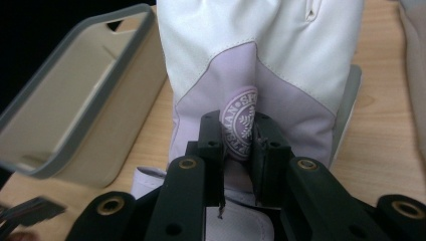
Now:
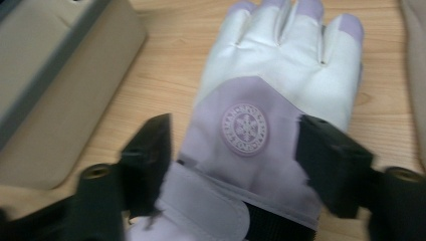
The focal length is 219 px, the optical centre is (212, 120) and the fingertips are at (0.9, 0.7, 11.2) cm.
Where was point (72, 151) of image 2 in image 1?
[120, 155]
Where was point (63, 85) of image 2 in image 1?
[114, 102]
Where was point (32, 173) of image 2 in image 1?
[91, 172]
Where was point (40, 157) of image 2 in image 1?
[97, 159]
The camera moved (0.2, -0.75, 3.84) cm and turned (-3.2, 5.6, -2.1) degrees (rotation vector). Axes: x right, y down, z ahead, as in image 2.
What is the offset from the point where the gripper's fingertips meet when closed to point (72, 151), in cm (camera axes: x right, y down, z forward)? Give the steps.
In image 1: (120, 155)
Lens distortion: small
Without the rotation = (120, 155) rotated by (3.2, -5.6, 2.1) degrees = (93, 140)
Disparity in x = 93 − 72 = 21 px
Pixels from centre = 93 − 212 = -119 px
Depth = (focal length × move right − pixels from centre × move ahead) / disparity = (219 × 0.2 − (-119) × 3.84) / 21 = (43.8 − (-456.96)) / 21 = 500.76 / 21 = 23.8 cm
Right of the camera = (x − centre x) × depth / focal length = (72 − 212) × 23.8 / 219 = -15.2 cm
Down from the camera = (y − centre y) × depth / focal length = (151 − 120) × 23.8 / 219 = 3.4 cm
Offset = (right, down, depth) − fingertips = (-15.2, 3.4, 23.8) − (0.9, 0.7, 11.2) = (-16.1, 2.7, 12.6) cm
Would closing now pinch that exact spot? no
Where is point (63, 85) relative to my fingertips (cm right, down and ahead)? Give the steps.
In image 1: (114, 102)
Lens distortion: small
Without the rotation = (114, 102) rotated by (3.2, -5.6, 2.1) degrees = (87, 84)
Disparity in x = 87 − 63 = 24 px
Pixels from centre = 87 − 212 = -125 px
Depth = (focal length × move right − pixels from centre × move ahead) / disparity = (219 × 0.2 − (-125) × 3.84) / 24 = (43.8 − (-480)) / 24 = 523.8 / 24 = 21.8 cm
Right of the camera ≈ -15.0 cm
Down from the camera ≈ -3.5 cm
Offset = (right, down, depth) − fingertips = (-15.0, -3.5, 21.8) − (0.9, 0.7, 11.2) = (-15.9, -4.2, 10.6) cm
Would closing now pinch that exact spot? no
